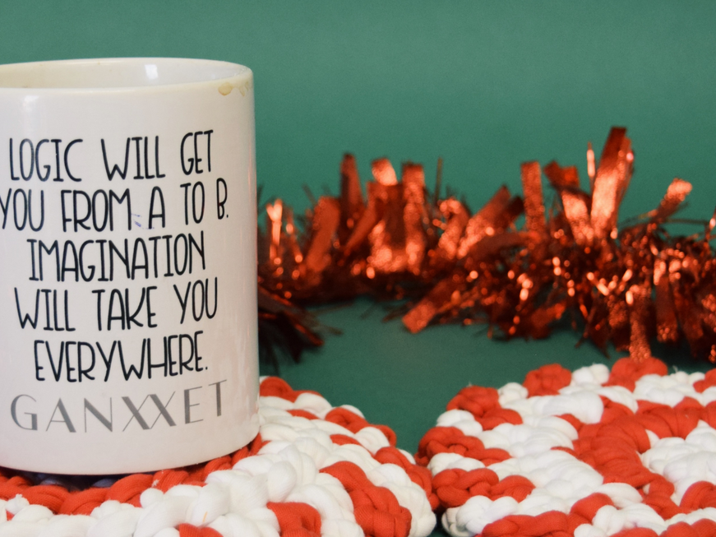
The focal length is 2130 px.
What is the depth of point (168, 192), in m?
0.534
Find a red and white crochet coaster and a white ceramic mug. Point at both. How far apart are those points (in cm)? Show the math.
Red and white crochet coaster: at (95, 530), depth ≈ 53.1 cm
White ceramic mug: at (77, 262), depth ≈ 53.5 cm
Offset across the image ≈ 6.7 cm
Depth offset = 53.5 - 53.1 = 0.4 cm
Distance = sqrt(offset across the image^2 + depth offset^2) = sqrt(6.7^2 + 0.4^2) = 6.7 cm
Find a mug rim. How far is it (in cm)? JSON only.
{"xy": [93, 63], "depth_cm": 57.7}
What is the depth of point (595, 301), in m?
0.742
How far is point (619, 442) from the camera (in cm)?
61.2
